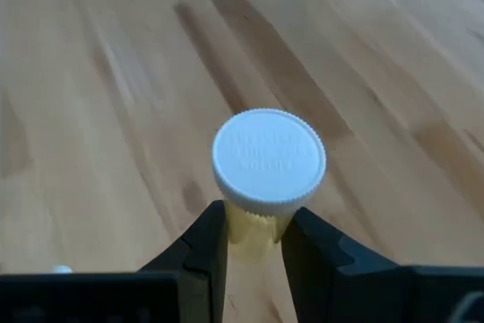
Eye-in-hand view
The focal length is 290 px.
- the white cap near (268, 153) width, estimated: 2.5 cm.
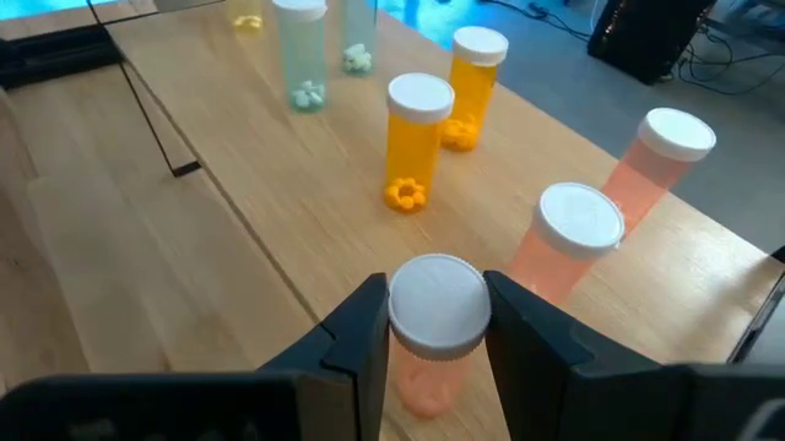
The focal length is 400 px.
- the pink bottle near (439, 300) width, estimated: 2.0 cm.
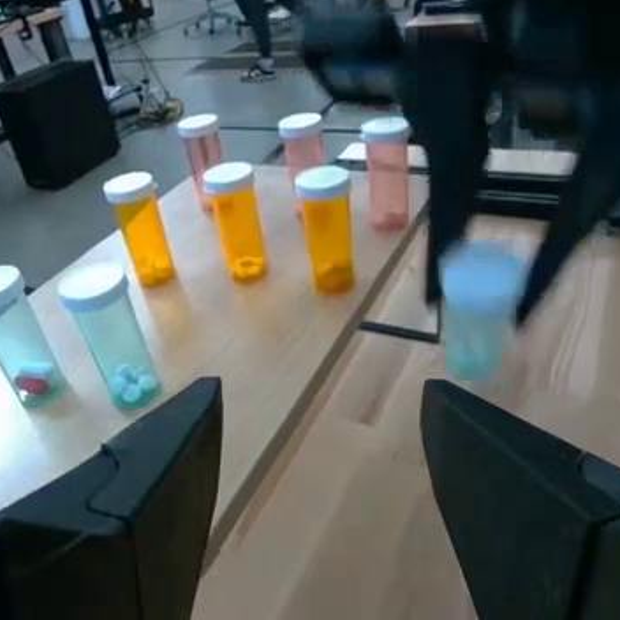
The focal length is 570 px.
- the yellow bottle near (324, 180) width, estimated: 2.2 cm.
